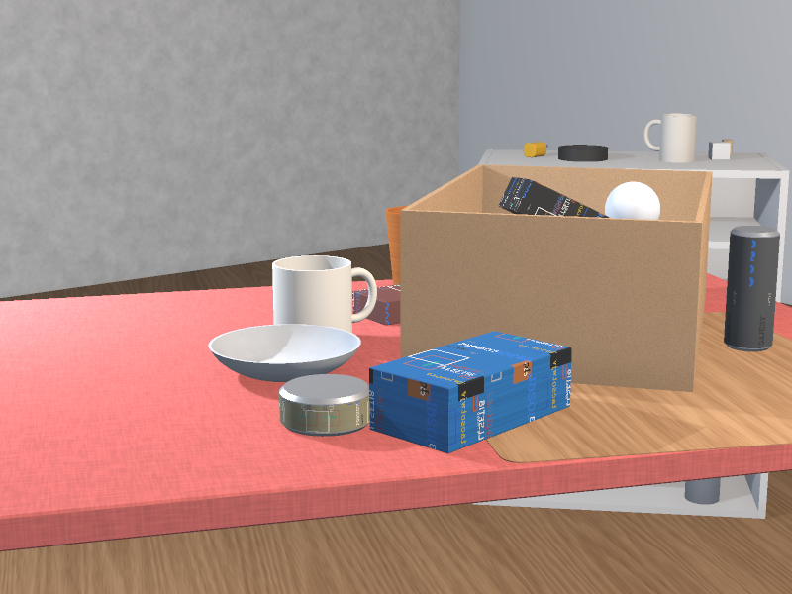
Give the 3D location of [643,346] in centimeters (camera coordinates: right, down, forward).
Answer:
(24.5, 5.0, 124.1)

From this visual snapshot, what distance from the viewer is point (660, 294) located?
1225 mm

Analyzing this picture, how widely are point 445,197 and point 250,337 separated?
0.921 feet

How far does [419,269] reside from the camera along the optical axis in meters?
1.28

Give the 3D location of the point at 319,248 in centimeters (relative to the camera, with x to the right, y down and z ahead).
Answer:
(-32.1, -20.1, 522.6)

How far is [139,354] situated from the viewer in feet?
4.53

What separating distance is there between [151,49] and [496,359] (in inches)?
147.08

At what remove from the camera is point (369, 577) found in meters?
2.24

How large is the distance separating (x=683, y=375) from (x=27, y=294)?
362.0cm

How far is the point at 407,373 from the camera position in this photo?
1096 mm

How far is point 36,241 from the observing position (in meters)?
4.47

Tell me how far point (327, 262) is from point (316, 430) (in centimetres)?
37.6

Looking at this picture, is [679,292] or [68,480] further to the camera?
[679,292]

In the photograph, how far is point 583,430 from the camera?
1.13 metres

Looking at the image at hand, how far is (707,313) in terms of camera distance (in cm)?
155.9

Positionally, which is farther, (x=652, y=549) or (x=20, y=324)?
(x=652, y=549)

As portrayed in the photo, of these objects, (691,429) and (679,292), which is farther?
(679,292)
